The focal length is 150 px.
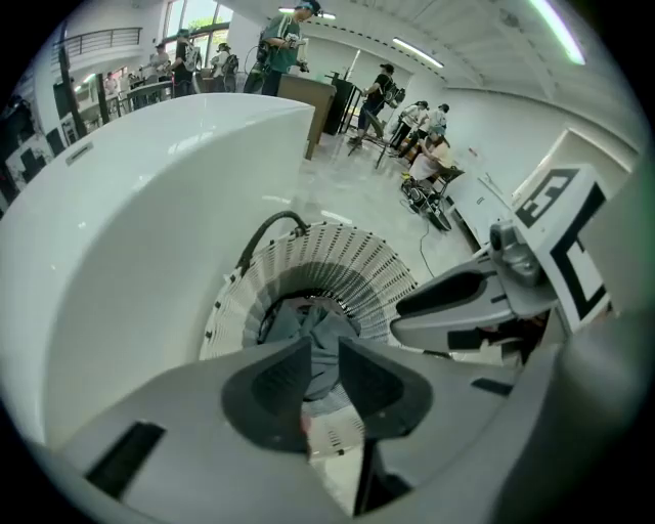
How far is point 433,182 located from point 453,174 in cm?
114.9

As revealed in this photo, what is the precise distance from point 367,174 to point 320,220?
1.183 m

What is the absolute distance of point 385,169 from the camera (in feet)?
6.636

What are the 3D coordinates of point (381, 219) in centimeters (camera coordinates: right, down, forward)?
(46.5, -34.3, 117.7)

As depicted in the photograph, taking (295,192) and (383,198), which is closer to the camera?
(295,192)

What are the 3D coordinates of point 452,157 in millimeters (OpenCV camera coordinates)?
(1841, -1497, 1552)

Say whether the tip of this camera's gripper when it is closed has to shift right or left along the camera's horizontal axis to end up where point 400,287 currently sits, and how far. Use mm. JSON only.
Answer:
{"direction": "right", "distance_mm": 180}

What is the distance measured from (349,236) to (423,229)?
136.0cm

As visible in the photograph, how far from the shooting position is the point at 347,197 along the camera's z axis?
1.199m

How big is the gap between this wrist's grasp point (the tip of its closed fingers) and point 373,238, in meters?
0.293

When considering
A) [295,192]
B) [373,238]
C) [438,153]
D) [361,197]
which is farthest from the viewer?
[438,153]

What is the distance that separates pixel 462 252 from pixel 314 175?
180.6cm

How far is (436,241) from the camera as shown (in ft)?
4.323

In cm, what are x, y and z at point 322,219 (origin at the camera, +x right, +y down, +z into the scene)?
(-0.5, -26.9, 95.7)

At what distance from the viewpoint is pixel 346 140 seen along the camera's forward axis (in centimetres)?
237.2

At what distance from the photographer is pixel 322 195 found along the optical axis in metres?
1.096

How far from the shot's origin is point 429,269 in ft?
3.447

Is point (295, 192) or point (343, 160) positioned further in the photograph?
point (343, 160)

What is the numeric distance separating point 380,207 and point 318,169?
2.226ft

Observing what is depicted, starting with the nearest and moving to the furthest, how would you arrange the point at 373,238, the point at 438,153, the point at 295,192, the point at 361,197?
the point at 373,238 → the point at 295,192 → the point at 361,197 → the point at 438,153

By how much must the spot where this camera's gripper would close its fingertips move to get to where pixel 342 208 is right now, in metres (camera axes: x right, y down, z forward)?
(0.129, -0.447, 0.979)

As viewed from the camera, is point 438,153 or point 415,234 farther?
point 438,153

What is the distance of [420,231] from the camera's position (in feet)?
4.259

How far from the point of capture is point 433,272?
3.438ft

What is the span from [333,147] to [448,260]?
2.015 meters

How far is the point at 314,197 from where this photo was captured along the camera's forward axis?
1.056m
